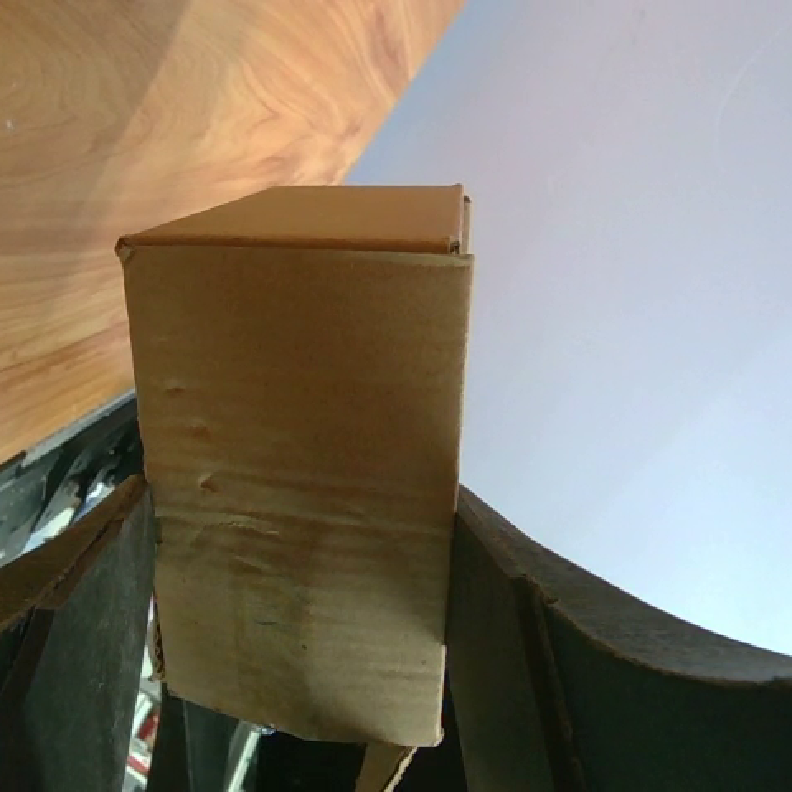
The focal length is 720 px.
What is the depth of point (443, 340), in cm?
11.0
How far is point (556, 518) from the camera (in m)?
0.767
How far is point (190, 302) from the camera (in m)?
0.117
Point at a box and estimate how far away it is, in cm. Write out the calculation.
Location: (302, 447)
Opposite edges: (152, 489), (457, 489)
Size in pixels = 457 - 152 = 305 px
Real size ≈ 5.6 cm
Distance = focal length · real size / size in pixels = 720 · 5.6 / 305 = 13.2 cm
